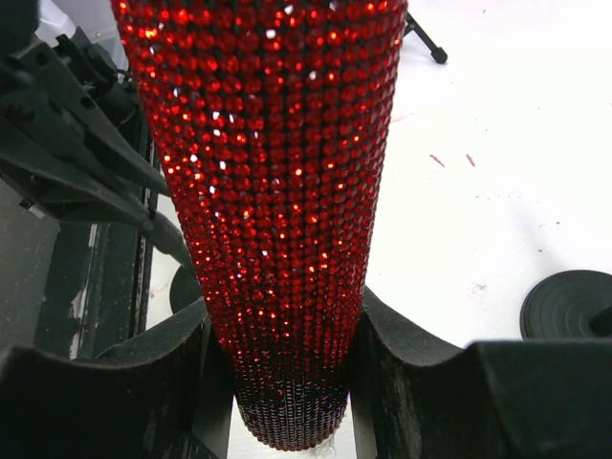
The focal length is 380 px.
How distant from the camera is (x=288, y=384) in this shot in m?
0.103

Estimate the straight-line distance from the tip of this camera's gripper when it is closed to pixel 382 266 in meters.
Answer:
0.258

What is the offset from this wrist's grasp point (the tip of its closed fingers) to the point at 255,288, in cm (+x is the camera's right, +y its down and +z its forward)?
(-0.5, -0.8, -6.9)

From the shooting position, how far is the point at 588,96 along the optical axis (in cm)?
43.8

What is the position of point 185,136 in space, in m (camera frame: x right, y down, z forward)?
(-0.020, -0.016, 0.061)

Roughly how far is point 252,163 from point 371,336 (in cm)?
4.8

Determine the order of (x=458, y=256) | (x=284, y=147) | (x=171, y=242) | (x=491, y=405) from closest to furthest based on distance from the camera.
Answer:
(x=491, y=405)
(x=284, y=147)
(x=171, y=242)
(x=458, y=256)

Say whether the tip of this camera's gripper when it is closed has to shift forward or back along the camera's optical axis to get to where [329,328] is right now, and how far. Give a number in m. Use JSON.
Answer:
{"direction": "back", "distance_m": 0.057}

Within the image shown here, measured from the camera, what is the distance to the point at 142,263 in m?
0.464

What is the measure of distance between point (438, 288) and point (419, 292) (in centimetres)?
1.9

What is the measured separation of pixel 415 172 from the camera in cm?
43.9

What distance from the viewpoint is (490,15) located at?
53.7 centimetres

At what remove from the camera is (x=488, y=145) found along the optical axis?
0.435 m

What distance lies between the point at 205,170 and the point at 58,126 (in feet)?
0.742

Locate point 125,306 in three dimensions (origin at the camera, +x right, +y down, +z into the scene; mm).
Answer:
(-214, 88, 437)

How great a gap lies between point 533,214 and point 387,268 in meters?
0.160

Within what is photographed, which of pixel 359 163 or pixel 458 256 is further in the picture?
pixel 458 256

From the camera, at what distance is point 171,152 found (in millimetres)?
65

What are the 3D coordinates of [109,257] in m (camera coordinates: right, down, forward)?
(-0.254, 0.033, 0.475)

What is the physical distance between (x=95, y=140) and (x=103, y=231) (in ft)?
0.935

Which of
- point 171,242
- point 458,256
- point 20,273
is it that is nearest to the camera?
point 171,242

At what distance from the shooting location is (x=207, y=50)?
52 mm

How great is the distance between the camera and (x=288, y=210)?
6.8cm

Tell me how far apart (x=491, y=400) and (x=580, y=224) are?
0.421m

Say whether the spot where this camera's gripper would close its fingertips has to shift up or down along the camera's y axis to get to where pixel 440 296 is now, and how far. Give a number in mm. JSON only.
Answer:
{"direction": "down", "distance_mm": 44}

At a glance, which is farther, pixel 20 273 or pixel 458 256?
pixel 20 273

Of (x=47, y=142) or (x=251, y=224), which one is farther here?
(x=47, y=142)
